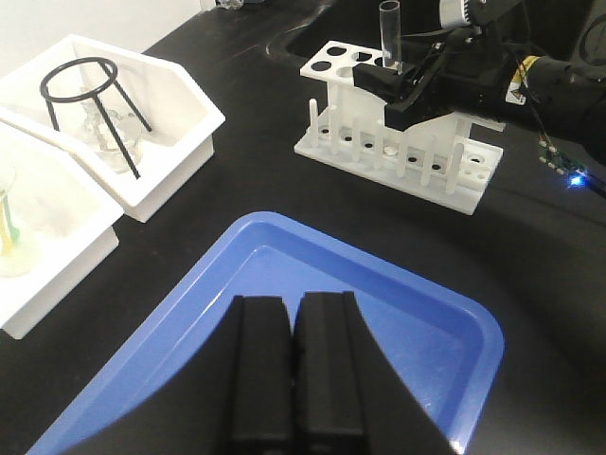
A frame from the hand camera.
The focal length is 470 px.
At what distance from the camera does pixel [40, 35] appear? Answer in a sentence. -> Pixel [40, 35] has a depth from the camera of 61.4 cm.
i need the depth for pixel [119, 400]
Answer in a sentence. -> Pixel [119, 400] appears at a camera distance of 37.4 cm.
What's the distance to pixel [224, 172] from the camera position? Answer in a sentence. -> The depth of pixel [224, 172] is 55.6 cm.
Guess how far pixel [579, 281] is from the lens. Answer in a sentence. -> The camera depth at pixel [579, 281] is 41.7 cm.
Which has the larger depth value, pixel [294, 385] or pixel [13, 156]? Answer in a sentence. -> Of pixel [294, 385] and pixel [13, 156], the more distant from the viewpoint is pixel [13, 156].
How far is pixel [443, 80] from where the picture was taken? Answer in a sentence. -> The camera sees pixel [443, 80] at a depth of 37.6 cm.
